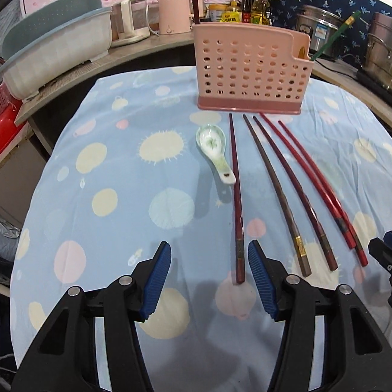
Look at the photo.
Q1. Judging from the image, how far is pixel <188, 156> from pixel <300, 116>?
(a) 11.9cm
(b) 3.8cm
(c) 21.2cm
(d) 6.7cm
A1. (c)

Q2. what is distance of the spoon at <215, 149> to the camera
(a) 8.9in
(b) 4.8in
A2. (a)

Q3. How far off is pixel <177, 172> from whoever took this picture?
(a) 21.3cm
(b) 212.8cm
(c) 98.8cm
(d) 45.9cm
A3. (a)

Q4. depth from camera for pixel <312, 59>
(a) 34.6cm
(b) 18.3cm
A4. (b)

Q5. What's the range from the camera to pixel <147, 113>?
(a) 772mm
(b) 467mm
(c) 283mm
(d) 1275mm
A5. (c)

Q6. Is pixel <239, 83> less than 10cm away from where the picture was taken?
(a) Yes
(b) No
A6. (b)

